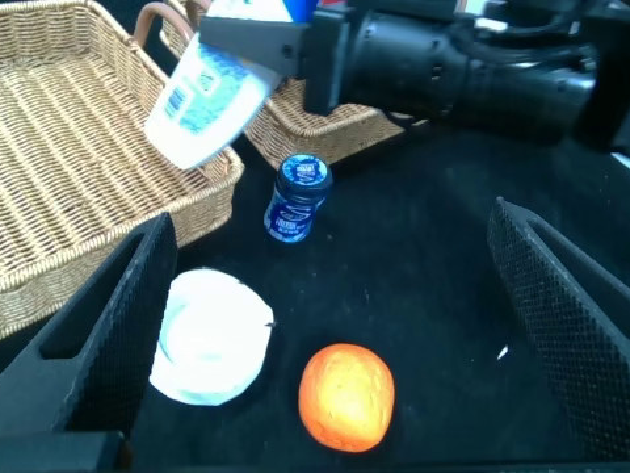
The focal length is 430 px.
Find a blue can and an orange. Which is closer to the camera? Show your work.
Blue can: at (303, 175), depth ≈ 38.0 cm
Orange: at (348, 380), depth ≈ 29.7 cm
Depths: 29.7 < 38.0
Answer: orange
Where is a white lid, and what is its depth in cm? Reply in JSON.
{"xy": [217, 317], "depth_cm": 34.6}
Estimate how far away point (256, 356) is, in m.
0.330
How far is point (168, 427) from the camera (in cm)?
30.9
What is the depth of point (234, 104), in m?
0.254
